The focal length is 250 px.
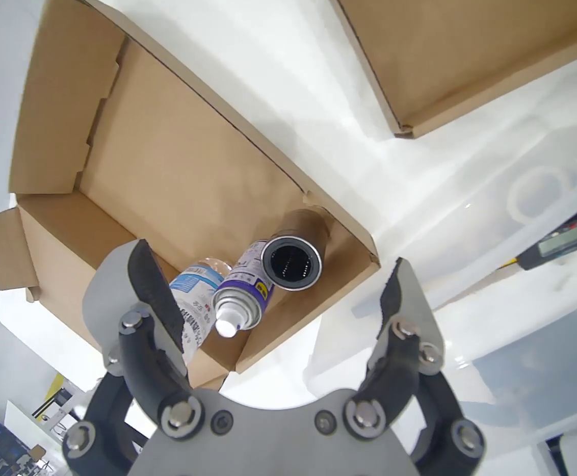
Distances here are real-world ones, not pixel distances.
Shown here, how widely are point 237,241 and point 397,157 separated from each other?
0.596ft

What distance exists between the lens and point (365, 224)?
24.4 centimetres

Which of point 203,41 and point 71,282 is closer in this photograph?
point 203,41

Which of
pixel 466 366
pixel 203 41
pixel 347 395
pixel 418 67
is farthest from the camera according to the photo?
pixel 466 366

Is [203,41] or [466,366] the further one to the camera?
[466,366]

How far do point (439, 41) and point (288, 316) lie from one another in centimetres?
26.4

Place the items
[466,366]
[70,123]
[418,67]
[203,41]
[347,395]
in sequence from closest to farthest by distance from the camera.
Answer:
[347,395], [418,67], [203,41], [70,123], [466,366]

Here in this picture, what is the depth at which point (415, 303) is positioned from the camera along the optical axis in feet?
0.323

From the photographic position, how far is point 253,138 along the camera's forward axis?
0.600 ft

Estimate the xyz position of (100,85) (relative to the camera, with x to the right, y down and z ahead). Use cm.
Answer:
(-18.3, -14.9, 22.8)

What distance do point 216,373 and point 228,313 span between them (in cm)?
16.1

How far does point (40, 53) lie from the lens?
0.567ft

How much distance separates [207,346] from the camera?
0.277 meters

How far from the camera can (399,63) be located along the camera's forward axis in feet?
0.622

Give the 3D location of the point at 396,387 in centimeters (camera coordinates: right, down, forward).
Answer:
(3.2, 4.4, 6.9)

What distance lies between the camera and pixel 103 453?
5.7 cm

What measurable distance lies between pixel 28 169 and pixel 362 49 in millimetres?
326

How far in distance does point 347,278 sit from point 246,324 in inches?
3.53

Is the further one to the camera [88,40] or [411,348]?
[88,40]

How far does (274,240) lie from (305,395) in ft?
0.991

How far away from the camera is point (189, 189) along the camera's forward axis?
0.266m

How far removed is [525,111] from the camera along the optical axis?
0.184 metres

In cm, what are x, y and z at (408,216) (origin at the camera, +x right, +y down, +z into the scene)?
(11.4, -2.0, 23.3)
